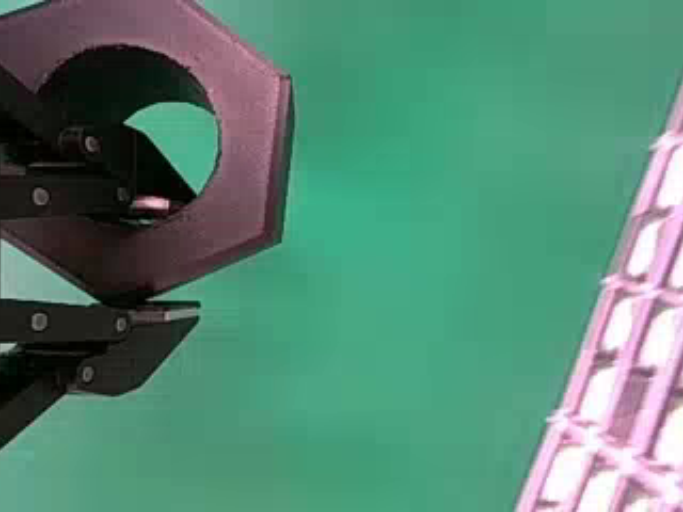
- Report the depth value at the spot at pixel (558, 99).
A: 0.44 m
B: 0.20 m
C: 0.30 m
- A: 0.44 m
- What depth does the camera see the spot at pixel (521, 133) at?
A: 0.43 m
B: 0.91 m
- A: 0.43 m
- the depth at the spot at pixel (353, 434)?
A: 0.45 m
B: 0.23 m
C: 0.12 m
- A: 0.45 m
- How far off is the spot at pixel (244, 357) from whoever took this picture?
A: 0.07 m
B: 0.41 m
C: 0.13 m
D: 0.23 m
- B: 0.41 m
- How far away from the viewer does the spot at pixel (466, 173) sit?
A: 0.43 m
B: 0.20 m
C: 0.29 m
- A: 0.43 m
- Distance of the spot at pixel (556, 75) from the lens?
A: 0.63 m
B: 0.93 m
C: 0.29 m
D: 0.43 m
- D: 0.43 m
